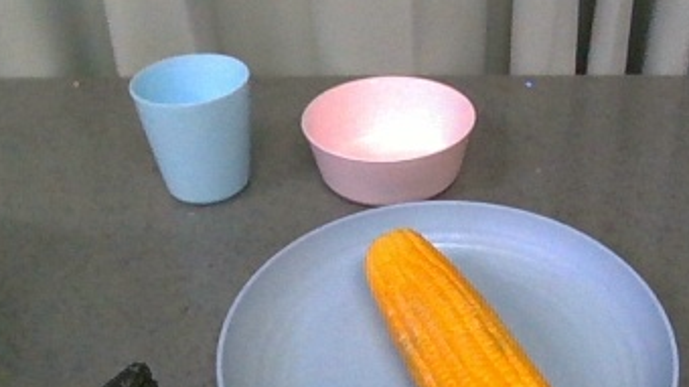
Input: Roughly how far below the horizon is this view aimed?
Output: 33 degrees
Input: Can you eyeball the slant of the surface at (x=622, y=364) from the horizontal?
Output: 27 degrees
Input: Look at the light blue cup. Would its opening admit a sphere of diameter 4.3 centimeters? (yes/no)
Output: Yes
